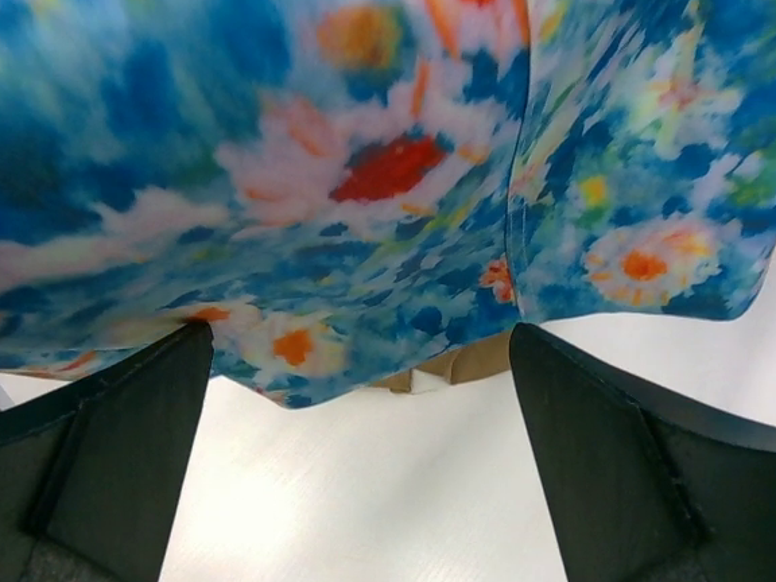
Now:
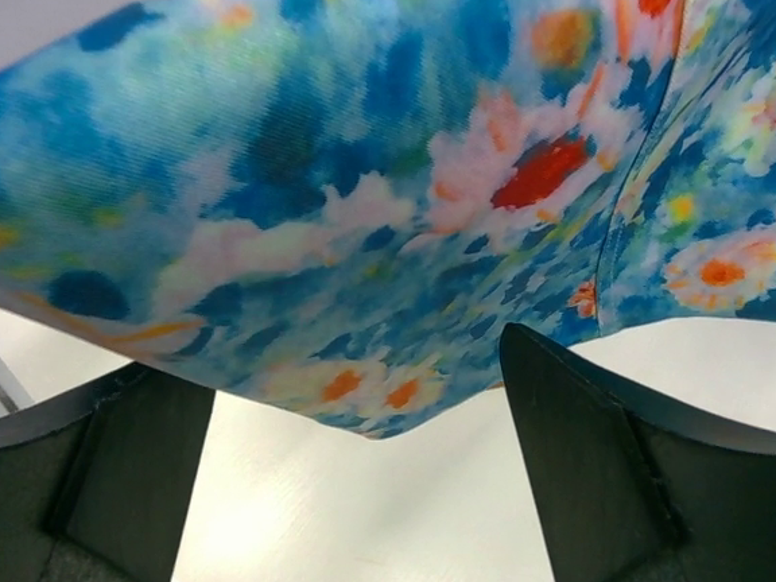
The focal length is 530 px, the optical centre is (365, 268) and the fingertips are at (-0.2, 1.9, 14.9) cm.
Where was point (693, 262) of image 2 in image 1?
[613, 252]
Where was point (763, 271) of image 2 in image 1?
[685, 265]
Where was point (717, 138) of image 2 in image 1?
[623, 118]
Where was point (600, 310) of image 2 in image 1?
[519, 296]
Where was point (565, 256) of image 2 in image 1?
[458, 239]
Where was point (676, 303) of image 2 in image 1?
[601, 297]
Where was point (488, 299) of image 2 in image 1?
[376, 280]
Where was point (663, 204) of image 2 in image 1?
[573, 185]
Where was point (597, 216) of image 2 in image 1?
[486, 200]
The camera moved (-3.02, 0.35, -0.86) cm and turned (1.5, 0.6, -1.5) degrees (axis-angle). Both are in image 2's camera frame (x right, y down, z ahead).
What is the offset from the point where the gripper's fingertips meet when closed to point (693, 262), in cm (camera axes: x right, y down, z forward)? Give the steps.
Same point in image 1: (613, 252)
Lens distortion: small
Corrected for the turn = (613, 252) rotated by (-1.5, -0.6, 1.5) degrees = (606, 272)
Disparity in x = 606 − 693 = -87 px
Pixels from centre = 606 − 365 = 241 px
Depth = (focal length × move right − pixels from centre × move ahead) ÷ disparity = (530 × (-3.02) − 241 × (-0.86)) ÷ (-87) = (-1600.6 − (-207.26)) ÷ (-87) = -1393.34 ÷ (-87) = 16.0 cm
Right of the camera = (x − centre x) × depth ÷ focal length = (693 − 365) × 16.0 ÷ 530 = 9.9 cm
Down from the camera = (y − centre y) × depth ÷ focal length = (262 − 268) × 16.0 ÷ 530 = -0.2 cm
Offset = (right, down, depth) − fingertips = (9.9, -0.2, 16.0) − (-0.2, 1.9, 14.9) = (10.1, -2.1, 1.1) cm
Would the fingertips close on that exact spot? no
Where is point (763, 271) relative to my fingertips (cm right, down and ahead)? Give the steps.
Same point in image 1: (685, 265)
Lens distortion: small
Corrected for the turn = (685, 265) rotated by (-1.5, -0.6, 1.5) degrees = (677, 287)
Disparity in x = 677 − 763 = -86 px
Pixels from centre = 677 − 365 = 312 px
Depth = (focal length × move right − pixels from centre × move ahead) ÷ disparity = (530 × (-3.02) − 312 × (-0.86)) ÷ (-86) = (-1600.6 − (-268.32)) ÷ (-86) = -1332.28 ÷ (-86) = 15.5 cm
Right of the camera ≈ 11.8 cm
Down from the camera ≈ 0.1 cm
Offset = (right, down, depth) − fingertips = (11.8, 0.1, 15.5) − (-0.2, 1.9, 14.9) = (12.0, -1.8, 0.6) cm
Would the fingertips close on that exact spot? no
